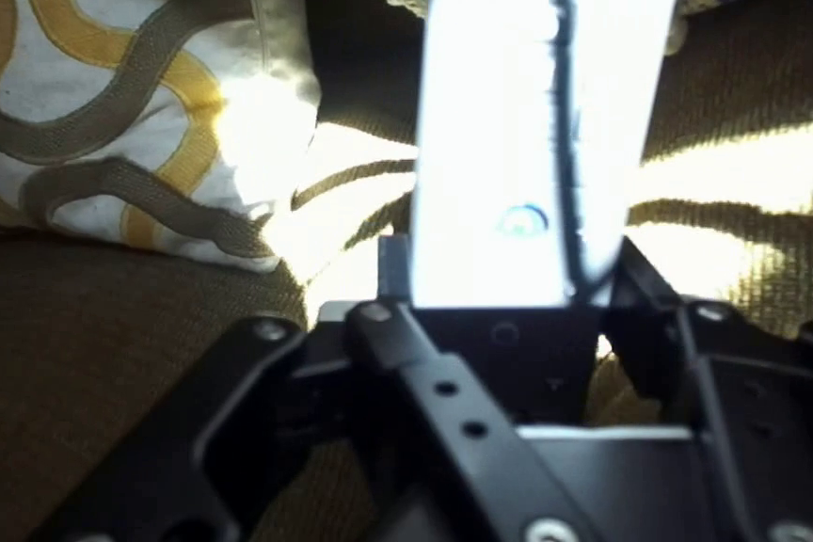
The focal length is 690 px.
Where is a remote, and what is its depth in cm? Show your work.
Location: (499, 101)
Edges: (421, 83), (652, 105)
Size in the image = √((652 − 421)² + (105 − 83)²) = 232 px
True size ≈ 4.6 cm
Depth = focal length × true size / size in the image = 690 × 4.6 / 232 = 13.7 cm
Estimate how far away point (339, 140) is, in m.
0.376
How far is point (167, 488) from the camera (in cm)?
8.4
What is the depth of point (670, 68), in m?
0.305
